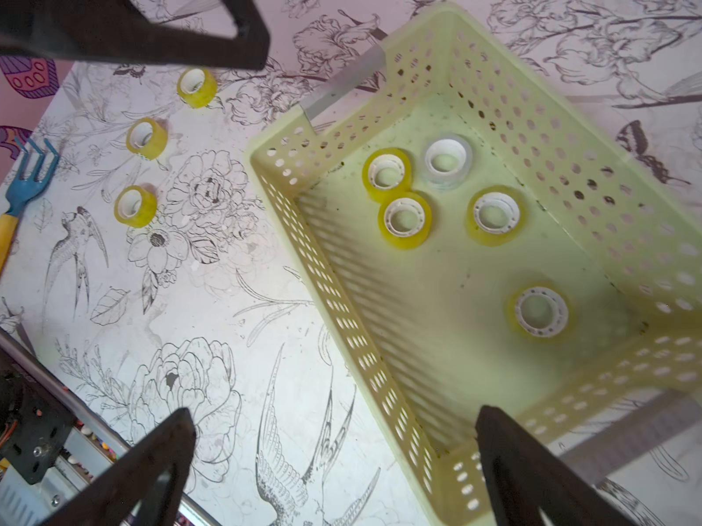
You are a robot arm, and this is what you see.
Q1. Looking at this frame, should the TCP go left to align with the pale yellow-green storage box at (661,294)? Reply YES or NO.
A1. NO

Q2. What is the remaining forward travel for the fingers to reach the pale yellow-green storage box at (661,294)?
A2. Approximately 11.6cm.

